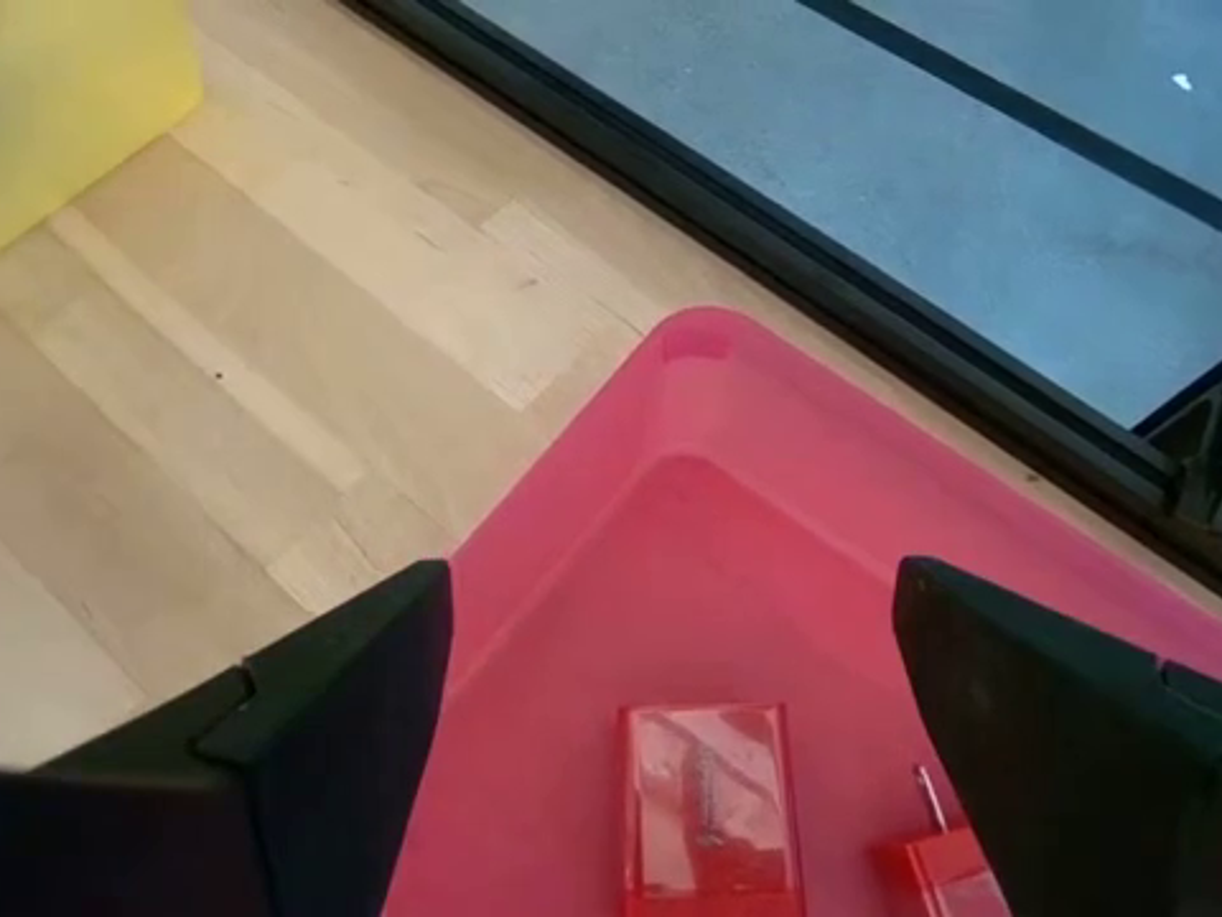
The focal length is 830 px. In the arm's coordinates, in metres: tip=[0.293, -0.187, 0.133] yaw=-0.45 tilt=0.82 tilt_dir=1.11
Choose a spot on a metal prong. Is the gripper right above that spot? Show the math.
Metal prong: at (935, 816)
Going straight down, the gripper lands at: (642, 729)
Offset right in the picture ≈ 0.085 m
Offset up in the picture ≈ -0.019 m
Picture right, in the arm's axes = (cos(yaw), sin(yaw)) = (cos(-0.45), sin(-0.45)) = (0.900, -0.435)
Picture up, in the arm's axes = (-sin(yaw), cos(yaw)) = (0.435, 0.900)
Move = offset right × picture right + offset up × picture up = 0.085 × (0.900, -0.435) + (-0.019) × (0.435, 0.900) = (0.068, -0.054) m
New position = tip + move = (0.293, -0.187) + (0.068, -0.054) = (0.361, -0.241) m
Length of the move = √(0.068² + (-0.054)²) = 0.087 m
Lined up (within 0.02 m)? 0.087 ≥ 0.02, so no
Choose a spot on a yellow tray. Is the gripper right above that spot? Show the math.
Yellow tray: at (64, 85)
Going straight down, the gripper lands at: (642, 729)
Offset right in the picture ≈ -0.200 m
Offset up in the picture ≈ 0.209 m
Picture right, in the arm's axes = (cos(yaw), sin(yaw)) = (cos(-0.45), sin(-0.45)) = (0.900, -0.435)
Picture up, in the arm's axes = (-sin(yaw), cos(yaw)) = (0.435, 0.900)
Move = offset right × picture right + offset up × picture up = -0.200 × (0.900, -0.435) + 0.209 × (0.435, 0.900) = (-0.089, 0.275) m
New position = tip + move = (0.293, -0.187) + (-0.089, 0.275) = (0.204, 0.088) m
Length of the move = √((-0.089)² + 0.275²) = 0.289 m
Lined up (within 0.02 m)? 0.289 ≥ 0.02, so no
